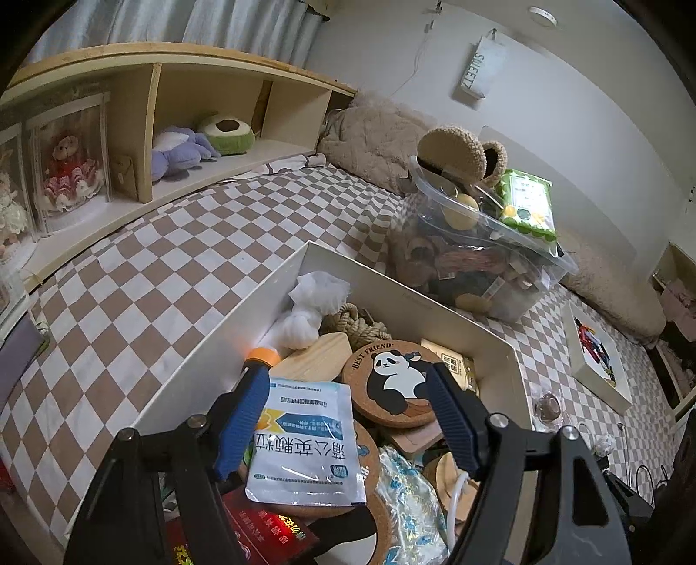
(1) Distance to the spot at pixel [142, 201] exceeds distance to the spot at pixel [326, 420] by how much? Use inches.
Solution: Approximately 7.1 in.
(2) Compute the depth of the spot at pixel [472, 253] in camera coordinates. Use inches.
Solution: Approximately 16.3 in.
(3) The spot at pixel [380, 307] — depth? Use inches.
Solution: Approximately 11.0 in.
(4) Is the spot at pixel [284, 296] in front of the spot at pixel [280, 376], as seen from the camera?
Solution: No.
(5) I want to know how far the spot at pixel [442, 336] is from the camera. Use inches.
Solution: Approximately 11.0 in.
(6) distance from the spot at pixel [142, 201] to the spot at pixel [284, 296]? Use inches.
Solution: Approximately 13.7 in.
